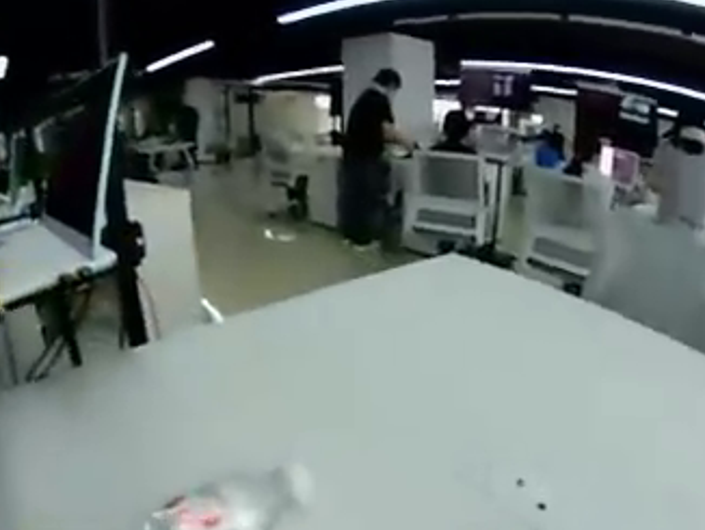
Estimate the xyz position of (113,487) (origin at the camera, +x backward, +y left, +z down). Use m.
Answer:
(-0.322, 0.207, 0.193)

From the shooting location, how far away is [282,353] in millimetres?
575

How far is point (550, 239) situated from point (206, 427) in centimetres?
230.4

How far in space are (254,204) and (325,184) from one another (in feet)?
4.008

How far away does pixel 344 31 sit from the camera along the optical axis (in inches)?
221.58

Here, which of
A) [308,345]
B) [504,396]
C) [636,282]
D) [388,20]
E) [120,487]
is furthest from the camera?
[388,20]

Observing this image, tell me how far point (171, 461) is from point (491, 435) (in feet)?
1.066

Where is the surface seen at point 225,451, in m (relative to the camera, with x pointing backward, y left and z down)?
(-0.389, 0.117, 0.175)

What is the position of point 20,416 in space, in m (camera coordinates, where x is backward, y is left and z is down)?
(-0.394, 0.376, 0.162)

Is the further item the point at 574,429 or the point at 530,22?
the point at 530,22

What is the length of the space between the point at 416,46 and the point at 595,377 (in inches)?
235.72

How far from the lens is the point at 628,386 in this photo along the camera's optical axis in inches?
21.49

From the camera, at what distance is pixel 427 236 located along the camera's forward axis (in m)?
2.918

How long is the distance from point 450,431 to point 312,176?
13.792 ft

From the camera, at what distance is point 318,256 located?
11.743 ft

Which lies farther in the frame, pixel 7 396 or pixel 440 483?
pixel 7 396

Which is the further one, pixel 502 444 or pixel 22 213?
pixel 22 213

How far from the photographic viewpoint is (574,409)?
19.22 inches

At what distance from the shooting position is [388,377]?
0.538 meters

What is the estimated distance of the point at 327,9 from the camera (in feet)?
15.088

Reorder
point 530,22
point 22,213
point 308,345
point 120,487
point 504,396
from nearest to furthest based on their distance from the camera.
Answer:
point 120,487 → point 504,396 → point 308,345 → point 22,213 → point 530,22

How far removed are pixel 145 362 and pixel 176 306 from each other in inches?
60.36

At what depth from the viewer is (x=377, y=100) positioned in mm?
3377
